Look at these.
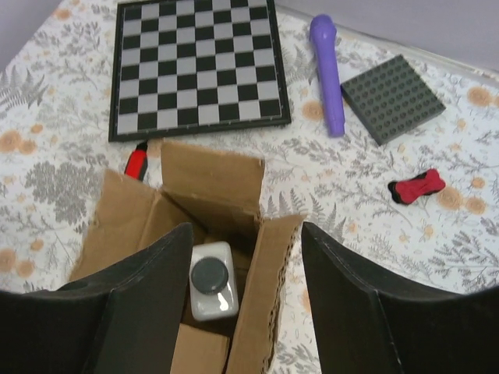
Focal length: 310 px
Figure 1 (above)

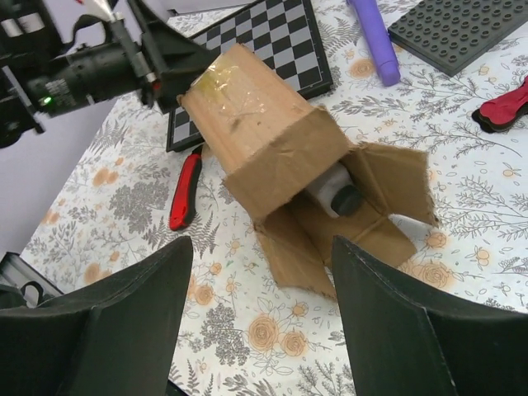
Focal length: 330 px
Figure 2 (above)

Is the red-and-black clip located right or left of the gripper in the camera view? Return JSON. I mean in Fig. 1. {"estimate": "left"}
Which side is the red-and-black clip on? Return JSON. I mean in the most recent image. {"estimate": "right"}
